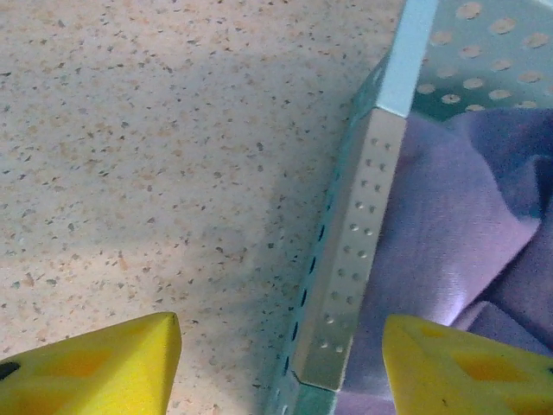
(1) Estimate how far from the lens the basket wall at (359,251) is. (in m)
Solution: 0.094 m
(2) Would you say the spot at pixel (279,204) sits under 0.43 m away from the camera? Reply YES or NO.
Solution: YES
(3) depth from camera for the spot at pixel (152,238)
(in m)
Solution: 0.162 m
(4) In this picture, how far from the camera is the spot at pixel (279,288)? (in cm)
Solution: 17.0 cm
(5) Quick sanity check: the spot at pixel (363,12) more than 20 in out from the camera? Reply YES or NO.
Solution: NO
